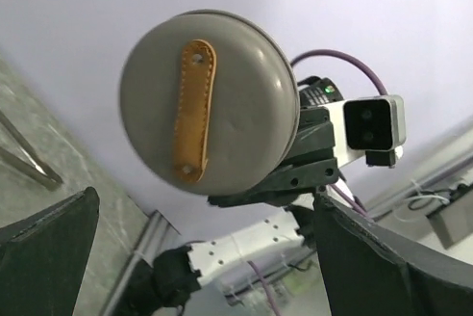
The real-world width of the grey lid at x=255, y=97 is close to 0.11 m.
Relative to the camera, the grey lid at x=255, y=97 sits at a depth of 0.20 m.
